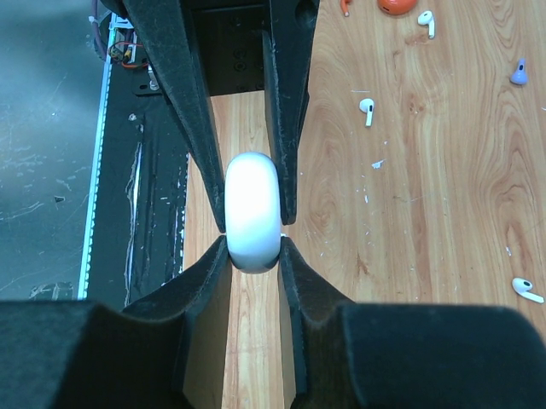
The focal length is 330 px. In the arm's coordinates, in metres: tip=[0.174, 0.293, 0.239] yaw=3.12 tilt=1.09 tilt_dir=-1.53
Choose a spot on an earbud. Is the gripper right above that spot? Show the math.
Earbud: at (522, 285)
Where the gripper would land: (256, 245)
Error right in the picture ≈ 0.232 m
Error up in the picture ≈ -0.023 m
Picture right, in the arm's axes = (cos(yaw), sin(yaw)) = (cos(3.12), sin(3.12)) = (-1.000, 0.022)
Picture up, in the arm's axes = (-sin(yaw), cos(yaw)) = (-0.022, -1.000)
Move = error right * picture right + error up * picture up = 0.232 * (-1.000, 0.022) + (-0.023) * (-0.022, -1.000) = (-0.231, 0.028) m
Target = tip + move = (0.174, 0.293) + (-0.231, 0.028) = (-0.057, 0.321) m
Distance to move = sqrt((-0.231)^2 + 0.028^2) = 0.233 m
Lined up (within 0.02 m)? 0.233 >= 0.02, so no
